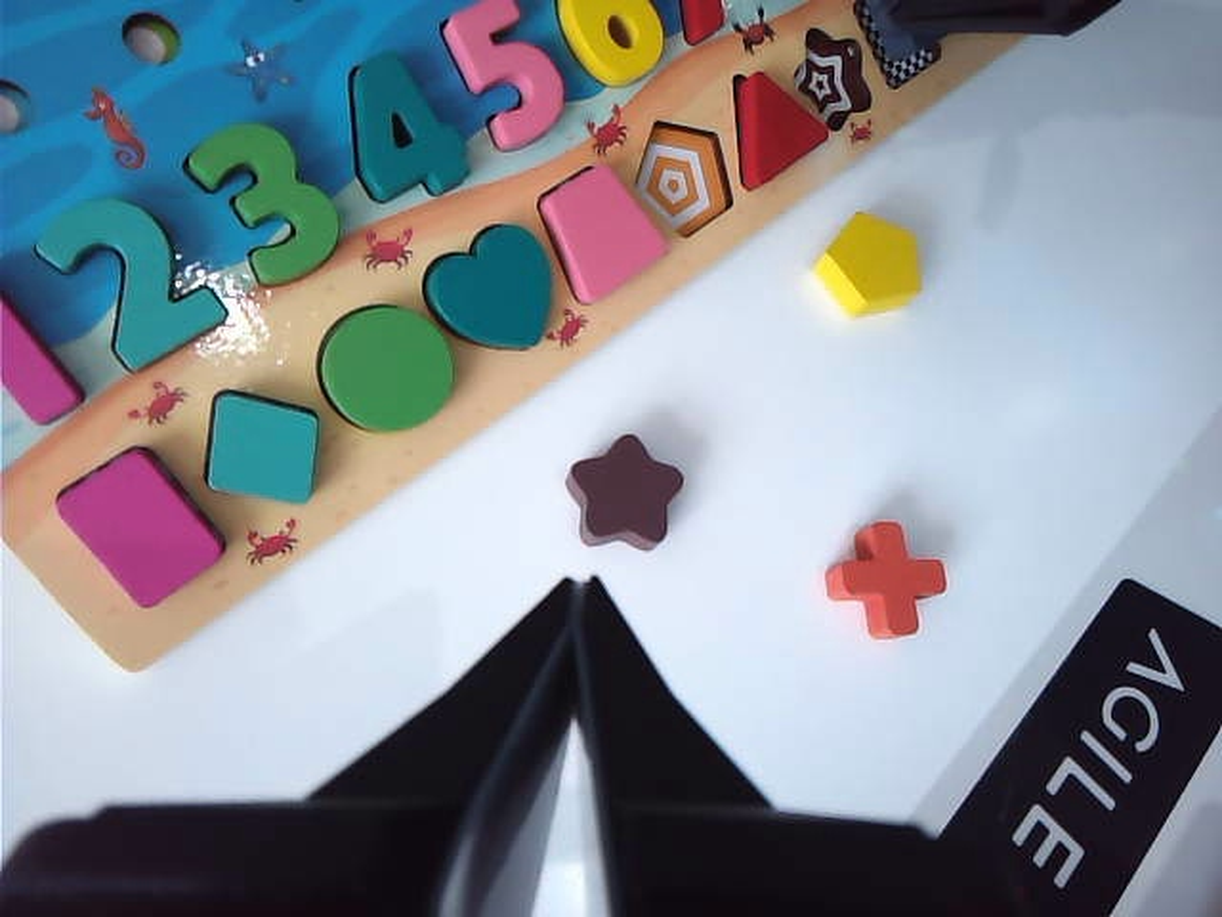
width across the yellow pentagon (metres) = 0.033
